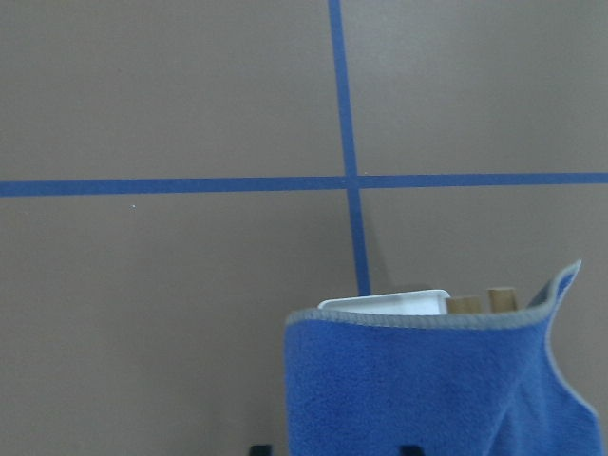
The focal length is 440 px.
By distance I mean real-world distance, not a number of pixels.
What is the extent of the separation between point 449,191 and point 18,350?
31.6 centimetres

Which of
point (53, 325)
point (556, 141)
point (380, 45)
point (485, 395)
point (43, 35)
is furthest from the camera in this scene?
point (556, 141)

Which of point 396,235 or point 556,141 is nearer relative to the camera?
point 396,235

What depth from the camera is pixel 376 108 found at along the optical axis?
34.5 centimetres

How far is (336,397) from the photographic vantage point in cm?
17.6

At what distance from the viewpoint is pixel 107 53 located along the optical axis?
0.982ft

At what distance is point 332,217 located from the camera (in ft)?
1.062

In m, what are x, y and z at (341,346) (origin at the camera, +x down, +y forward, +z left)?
(0.047, 0.178, -0.015)

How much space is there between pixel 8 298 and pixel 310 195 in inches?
7.95

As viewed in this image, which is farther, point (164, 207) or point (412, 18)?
point (412, 18)

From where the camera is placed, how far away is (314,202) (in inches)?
12.65

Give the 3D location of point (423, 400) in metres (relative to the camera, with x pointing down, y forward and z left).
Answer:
(0.070, 0.182, -0.049)

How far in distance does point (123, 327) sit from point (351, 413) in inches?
6.55

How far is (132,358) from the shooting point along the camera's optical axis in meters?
0.275

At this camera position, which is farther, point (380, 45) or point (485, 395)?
point (380, 45)

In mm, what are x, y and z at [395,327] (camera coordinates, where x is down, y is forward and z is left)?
(40, 182, -37)

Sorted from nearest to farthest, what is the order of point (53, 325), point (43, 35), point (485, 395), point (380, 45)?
point (485, 395) → point (53, 325) → point (43, 35) → point (380, 45)

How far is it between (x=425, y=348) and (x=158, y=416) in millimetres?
181

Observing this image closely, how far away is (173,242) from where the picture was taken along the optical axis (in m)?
0.291

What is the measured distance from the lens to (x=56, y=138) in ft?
0.930

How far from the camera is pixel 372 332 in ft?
0.592

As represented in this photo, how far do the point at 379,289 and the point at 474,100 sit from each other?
182mm

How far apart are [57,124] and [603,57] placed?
1.543 ft
